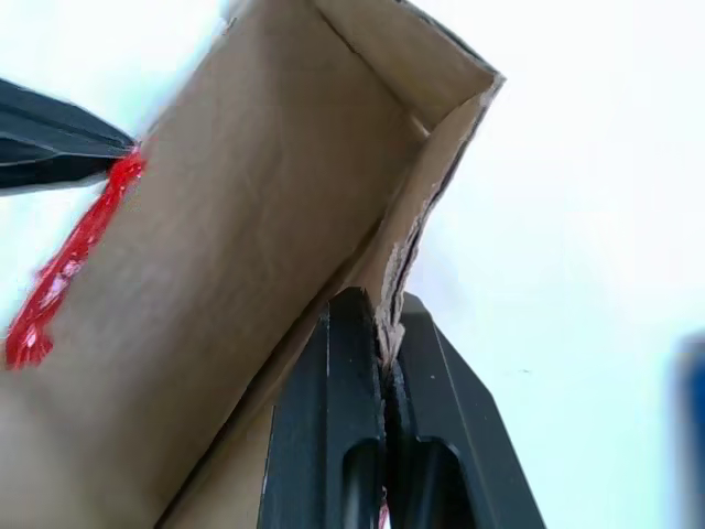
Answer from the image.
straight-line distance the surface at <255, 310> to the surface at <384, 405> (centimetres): 8
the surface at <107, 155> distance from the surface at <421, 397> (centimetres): 12
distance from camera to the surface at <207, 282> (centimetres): 14
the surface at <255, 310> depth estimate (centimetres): 14
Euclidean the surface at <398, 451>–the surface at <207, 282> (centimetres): 9
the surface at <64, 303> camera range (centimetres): 14
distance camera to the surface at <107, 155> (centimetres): 13
